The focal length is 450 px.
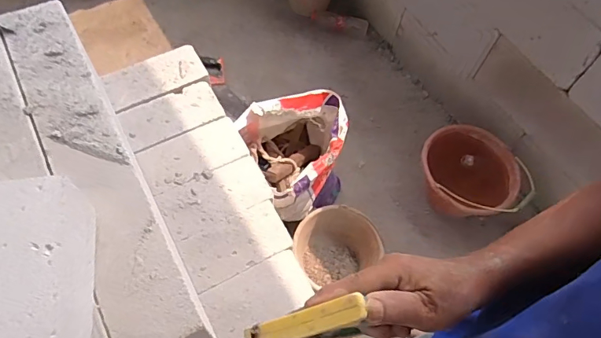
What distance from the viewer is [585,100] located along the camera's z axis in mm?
1096

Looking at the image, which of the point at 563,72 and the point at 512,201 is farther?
the point at 512,201

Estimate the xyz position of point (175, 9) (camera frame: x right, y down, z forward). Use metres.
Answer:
(-0.498, -0.640, 1.812)

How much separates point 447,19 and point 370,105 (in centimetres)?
39.5

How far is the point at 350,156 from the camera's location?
155.6cm

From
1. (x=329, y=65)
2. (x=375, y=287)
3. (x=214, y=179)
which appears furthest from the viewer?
(x=329, y=65)

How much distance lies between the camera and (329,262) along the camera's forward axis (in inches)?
53.08

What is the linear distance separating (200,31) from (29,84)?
3.924 ft

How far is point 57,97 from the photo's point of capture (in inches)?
26.09

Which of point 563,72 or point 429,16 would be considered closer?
point 563,72

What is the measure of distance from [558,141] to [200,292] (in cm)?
108.9

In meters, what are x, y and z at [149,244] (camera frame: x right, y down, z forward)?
(-0.189, 0.094, 0.570)

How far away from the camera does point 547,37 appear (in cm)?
114.2

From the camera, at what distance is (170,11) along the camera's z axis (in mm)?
1800

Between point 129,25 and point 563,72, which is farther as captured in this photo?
point 129,25

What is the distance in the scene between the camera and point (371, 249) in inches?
54.75

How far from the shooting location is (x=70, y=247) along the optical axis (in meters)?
0.471

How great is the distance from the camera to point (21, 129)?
635 mm

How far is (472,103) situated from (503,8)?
366 millimetres

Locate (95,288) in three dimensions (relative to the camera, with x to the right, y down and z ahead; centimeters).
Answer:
(-24.7, 14.4, 54.6)

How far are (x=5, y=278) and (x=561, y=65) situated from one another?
1246 mm

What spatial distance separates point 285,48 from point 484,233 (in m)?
0.983

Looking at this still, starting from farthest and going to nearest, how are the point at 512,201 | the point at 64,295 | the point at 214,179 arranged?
the point at 512,201, the point at 214,179, the point at 64,295
